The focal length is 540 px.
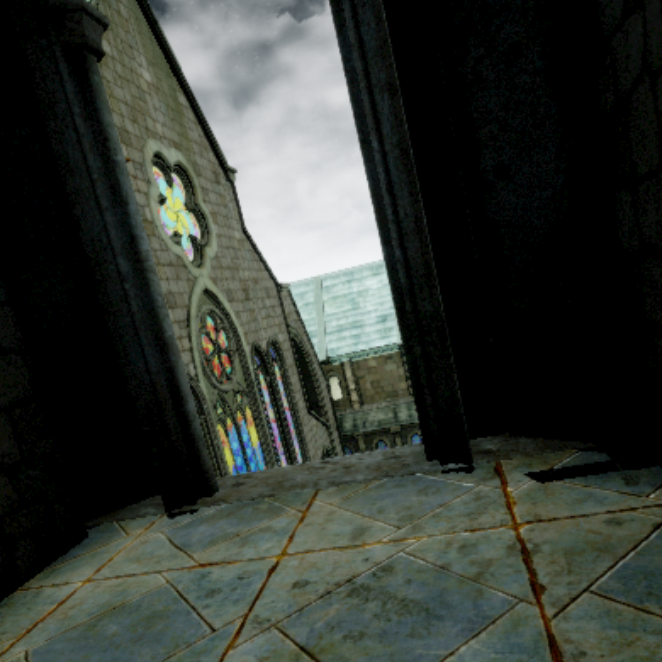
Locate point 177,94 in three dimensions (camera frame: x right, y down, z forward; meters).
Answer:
(-5.48, -8.29, 20.75)

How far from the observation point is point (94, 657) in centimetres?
217

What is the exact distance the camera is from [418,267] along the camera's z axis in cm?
329

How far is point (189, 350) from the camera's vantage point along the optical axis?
16.7 metres

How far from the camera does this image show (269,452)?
21.1m

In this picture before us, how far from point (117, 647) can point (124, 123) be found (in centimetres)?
1669

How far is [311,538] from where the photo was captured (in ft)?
9.40

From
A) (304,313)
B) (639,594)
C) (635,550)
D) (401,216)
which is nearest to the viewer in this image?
(639,594)

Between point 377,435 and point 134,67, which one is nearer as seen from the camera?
point 134,67

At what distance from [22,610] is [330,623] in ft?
6.16

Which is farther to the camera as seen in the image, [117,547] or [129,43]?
[129,43]

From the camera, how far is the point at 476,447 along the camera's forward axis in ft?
11.8

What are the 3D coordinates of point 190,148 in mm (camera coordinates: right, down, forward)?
(-5054, -6435, 20741)

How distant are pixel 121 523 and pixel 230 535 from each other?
3.94 ft

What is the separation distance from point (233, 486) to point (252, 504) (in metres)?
0.40

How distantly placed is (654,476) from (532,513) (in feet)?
2.23

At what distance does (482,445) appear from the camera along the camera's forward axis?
3.59 meters

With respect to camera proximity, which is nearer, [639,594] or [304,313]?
[639,594]

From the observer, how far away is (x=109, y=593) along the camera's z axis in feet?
9.08

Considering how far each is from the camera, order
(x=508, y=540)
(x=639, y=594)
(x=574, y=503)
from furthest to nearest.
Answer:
(x=574, y=503)
(x=508, y=540)
(x=639, y=594)

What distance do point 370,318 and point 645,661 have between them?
125 ft

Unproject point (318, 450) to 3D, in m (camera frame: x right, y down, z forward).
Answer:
(-0.64, 6.34, 27.66)

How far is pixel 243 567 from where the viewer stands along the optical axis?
2702 mm
